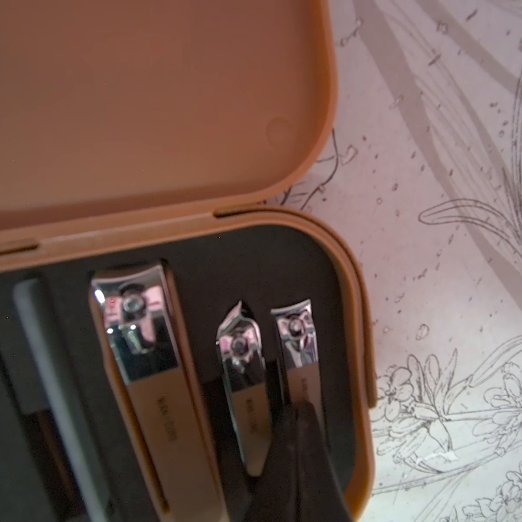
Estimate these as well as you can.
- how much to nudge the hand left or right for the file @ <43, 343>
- left by 61 mm
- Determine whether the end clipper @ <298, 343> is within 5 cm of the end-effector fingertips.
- yes
